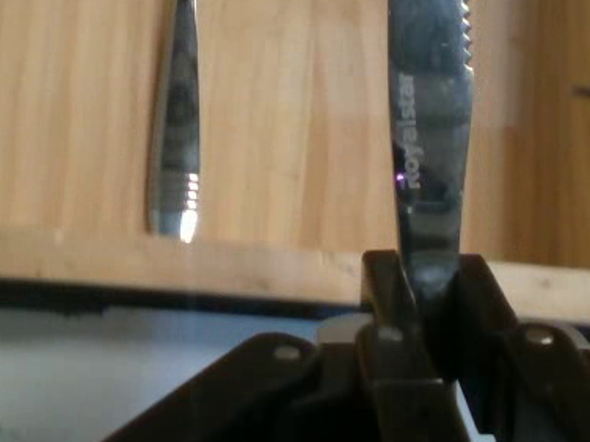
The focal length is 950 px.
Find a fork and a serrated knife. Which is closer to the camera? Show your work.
Fork: at (178, 58), depth ~ 37.2 cm
Serrated knife: at (429, 43), depth ~ 17.3 cm
Comparison: 17.3 < 37.2
Answer: serrated knife
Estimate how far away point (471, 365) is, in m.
0.155
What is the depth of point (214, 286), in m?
0.277
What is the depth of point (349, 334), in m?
0.153
